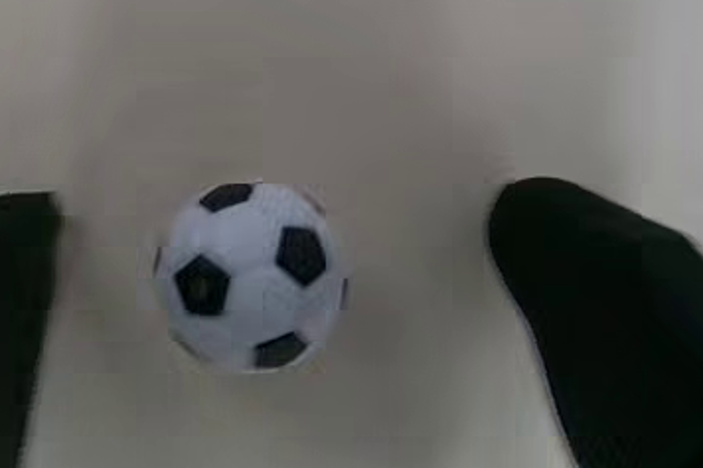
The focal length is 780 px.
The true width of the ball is 2 centimetres.
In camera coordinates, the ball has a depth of 9 centimetres.
